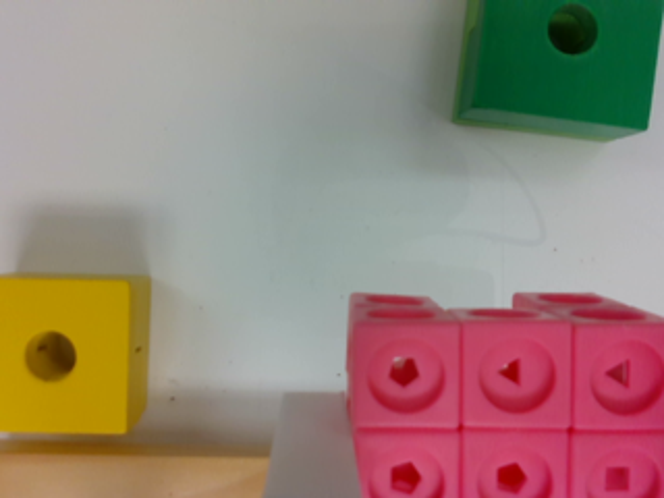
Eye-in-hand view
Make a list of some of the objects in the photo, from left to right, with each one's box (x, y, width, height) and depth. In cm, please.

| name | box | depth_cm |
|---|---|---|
| yellow cube | [0, 276, 151, 158] | 20.0 |
| green cube | [454, 0, 210, 141] | 20.6 |

